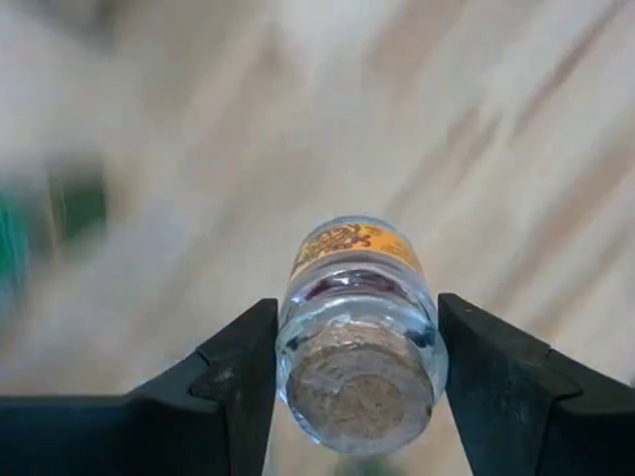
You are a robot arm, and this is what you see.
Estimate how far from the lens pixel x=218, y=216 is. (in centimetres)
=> 27.9 cm.
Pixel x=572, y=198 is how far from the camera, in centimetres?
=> Its depth is about 31.4 cm.
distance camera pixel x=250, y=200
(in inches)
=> Its depth is about 11.0 in.
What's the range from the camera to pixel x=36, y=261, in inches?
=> About 10.5 in from the camera.
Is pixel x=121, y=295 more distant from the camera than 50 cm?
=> No
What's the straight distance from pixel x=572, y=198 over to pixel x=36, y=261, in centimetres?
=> Somewhere around 37.1 cm.
